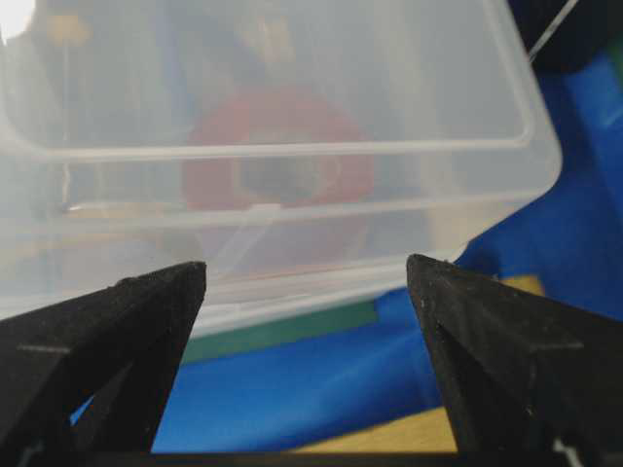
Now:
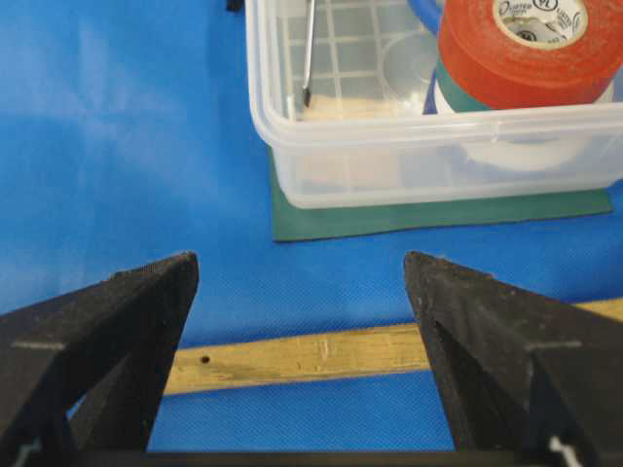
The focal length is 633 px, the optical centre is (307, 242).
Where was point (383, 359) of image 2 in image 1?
out of view
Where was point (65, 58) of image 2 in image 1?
out of view
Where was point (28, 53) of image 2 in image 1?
out of view
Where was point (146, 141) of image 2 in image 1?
out of view
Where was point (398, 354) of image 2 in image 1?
out of view
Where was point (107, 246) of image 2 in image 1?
out of view
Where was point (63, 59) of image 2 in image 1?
out of view
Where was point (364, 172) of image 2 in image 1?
hidden
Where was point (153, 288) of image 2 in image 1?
on the gripper
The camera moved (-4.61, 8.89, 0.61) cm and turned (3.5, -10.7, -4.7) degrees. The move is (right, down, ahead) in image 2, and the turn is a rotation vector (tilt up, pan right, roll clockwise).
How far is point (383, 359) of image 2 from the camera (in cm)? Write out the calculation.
Same point in image 1: out of view, so can't triangulate
Estimated depth ≈ 26.6 cm
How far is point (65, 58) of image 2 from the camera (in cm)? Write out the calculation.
Same point in image 1: out of view, so can't triangulate
Estimated depth ≈ 35.2 cm
